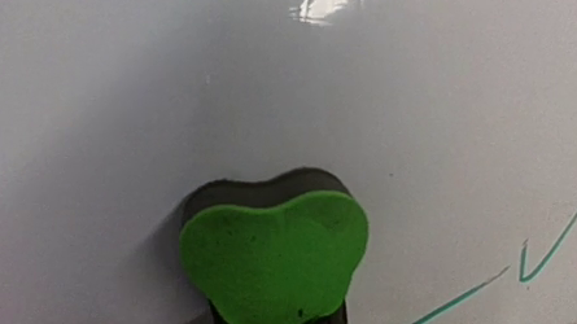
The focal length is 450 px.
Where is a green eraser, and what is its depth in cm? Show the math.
Pixel: (272, 249)
Edge pixels: (204, 293), (349, 194)
Size in pixels = √((349 - 204)² + (293 - 194)²) = 176 px
Real size ≈ 3.6 cm
Distance = focal length × real size / size in pixels = 450 × 3.6 / 176 = 9.2 cm
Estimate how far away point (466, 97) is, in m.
0.100
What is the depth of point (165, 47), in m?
0.100
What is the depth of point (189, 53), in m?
0.100
